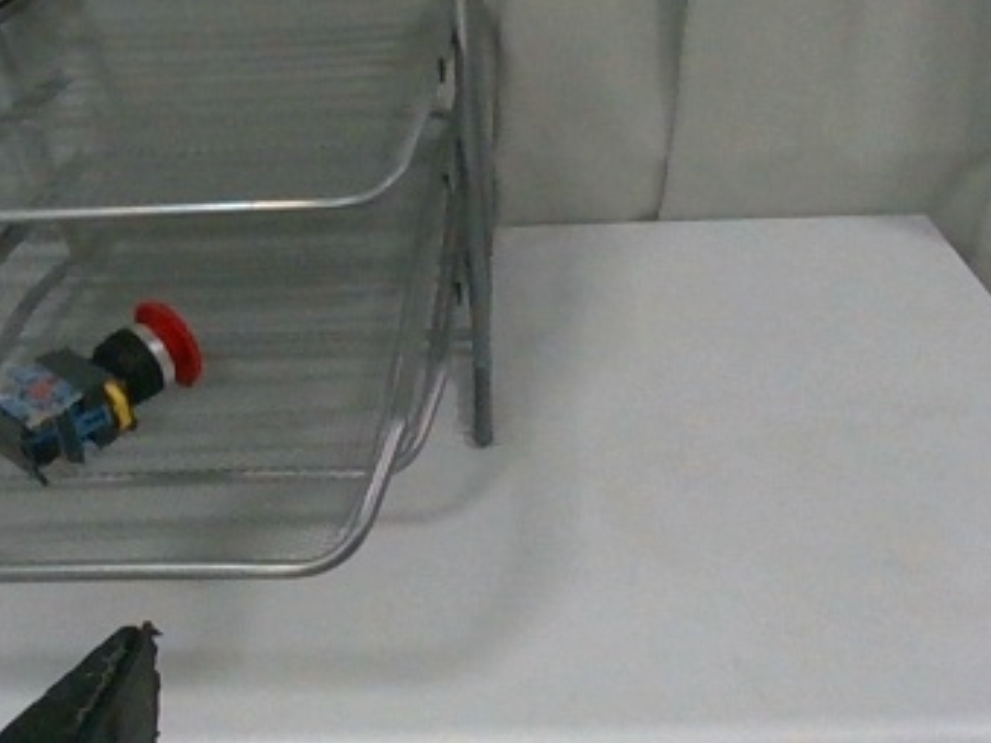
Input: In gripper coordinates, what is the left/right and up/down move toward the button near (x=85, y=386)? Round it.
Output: You'd move 0.16 metres to the left and 0.15 metres down.
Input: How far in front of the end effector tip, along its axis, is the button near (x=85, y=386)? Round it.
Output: 0.29 metres in the pointing direction.
